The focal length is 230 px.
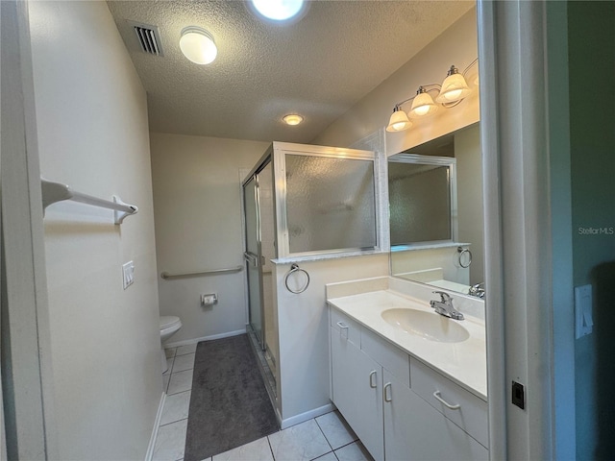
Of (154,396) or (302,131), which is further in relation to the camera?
(302,131)

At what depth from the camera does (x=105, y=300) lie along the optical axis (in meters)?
0.95

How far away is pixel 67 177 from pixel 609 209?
1538 mm

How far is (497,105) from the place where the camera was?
19.0 inches

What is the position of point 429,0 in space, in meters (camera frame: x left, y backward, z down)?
(-0.63, -1.19, -1.19)

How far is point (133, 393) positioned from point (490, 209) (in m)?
1.72

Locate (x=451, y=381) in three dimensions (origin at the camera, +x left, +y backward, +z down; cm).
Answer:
(-52, -84, 55)

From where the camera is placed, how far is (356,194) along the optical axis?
194 cm

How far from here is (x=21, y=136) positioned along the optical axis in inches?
14.3

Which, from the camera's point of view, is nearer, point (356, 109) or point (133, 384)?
point (133, 384)

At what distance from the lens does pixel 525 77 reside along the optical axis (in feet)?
1.48

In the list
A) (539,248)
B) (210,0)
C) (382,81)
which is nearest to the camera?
(539,248)

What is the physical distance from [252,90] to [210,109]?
54cm

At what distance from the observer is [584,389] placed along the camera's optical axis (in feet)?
1.79

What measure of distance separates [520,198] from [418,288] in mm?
1284

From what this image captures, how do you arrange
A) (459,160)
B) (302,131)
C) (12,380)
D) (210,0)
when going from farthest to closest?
1. (302,131)
2. (459,160)
3. (210,0)
4. (12,380)

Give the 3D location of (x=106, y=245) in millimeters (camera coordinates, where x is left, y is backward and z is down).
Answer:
(871, -1001, 64)

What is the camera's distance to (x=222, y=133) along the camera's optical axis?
2.75 m

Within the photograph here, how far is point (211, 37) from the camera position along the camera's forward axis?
4.47 feet

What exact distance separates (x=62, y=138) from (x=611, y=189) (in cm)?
154

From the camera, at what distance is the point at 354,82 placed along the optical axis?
6.06 ft

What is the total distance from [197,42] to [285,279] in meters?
1.52

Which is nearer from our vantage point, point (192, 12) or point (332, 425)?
point (192, 12)
